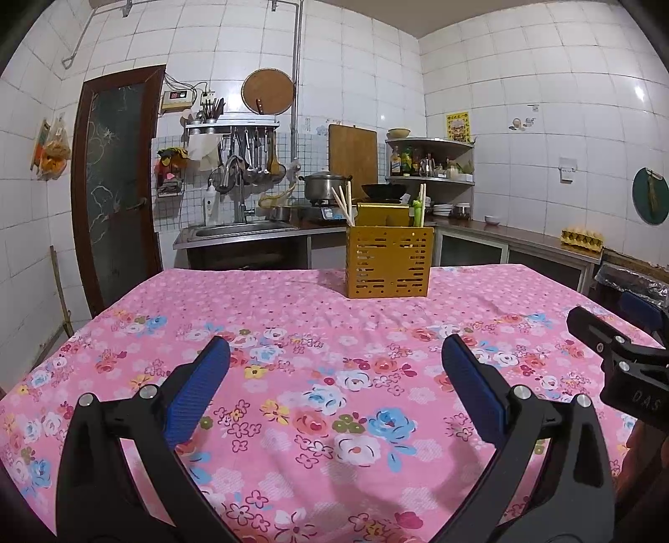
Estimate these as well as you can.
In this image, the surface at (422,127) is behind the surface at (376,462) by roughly 197.0 cm.
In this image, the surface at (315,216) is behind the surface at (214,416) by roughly 118.3 cm.
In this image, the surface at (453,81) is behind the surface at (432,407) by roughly 151.2 cm.
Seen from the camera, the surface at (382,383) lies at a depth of 24.2 cm.
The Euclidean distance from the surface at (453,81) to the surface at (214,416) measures 265.6 cm.
